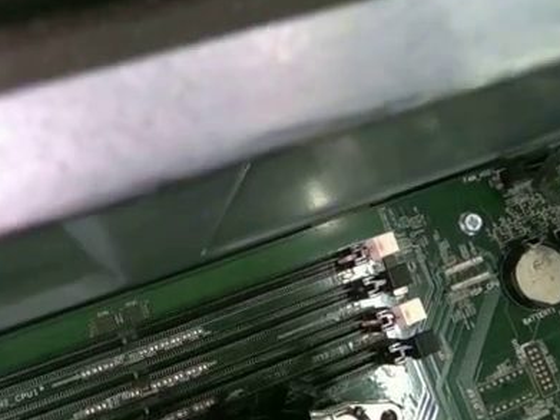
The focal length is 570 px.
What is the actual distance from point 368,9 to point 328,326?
15.4cm

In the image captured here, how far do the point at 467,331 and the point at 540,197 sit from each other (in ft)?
0.186

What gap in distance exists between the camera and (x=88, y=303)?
0.544ft

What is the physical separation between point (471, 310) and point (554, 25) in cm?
17.1

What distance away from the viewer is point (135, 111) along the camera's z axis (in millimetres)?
27

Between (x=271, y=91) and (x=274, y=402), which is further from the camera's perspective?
(x=274, y=402)

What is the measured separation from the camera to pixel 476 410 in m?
0.185

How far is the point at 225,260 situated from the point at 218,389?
0.126 ft

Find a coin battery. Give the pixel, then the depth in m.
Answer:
[536,270], 0.193 m

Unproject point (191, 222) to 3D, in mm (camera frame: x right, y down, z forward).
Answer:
(-18, 3, 114)

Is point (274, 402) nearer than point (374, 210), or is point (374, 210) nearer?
point (274, 402)

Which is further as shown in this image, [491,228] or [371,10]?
[491,228]

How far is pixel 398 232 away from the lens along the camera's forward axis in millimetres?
193

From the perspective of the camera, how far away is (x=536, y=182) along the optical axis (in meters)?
0.208

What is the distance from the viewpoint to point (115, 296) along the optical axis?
168 mm

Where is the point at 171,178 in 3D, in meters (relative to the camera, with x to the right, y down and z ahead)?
(-0.005, -0.002, 0.027)

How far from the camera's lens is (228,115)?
2.8 centimetres

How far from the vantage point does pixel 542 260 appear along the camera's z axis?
0.638ft
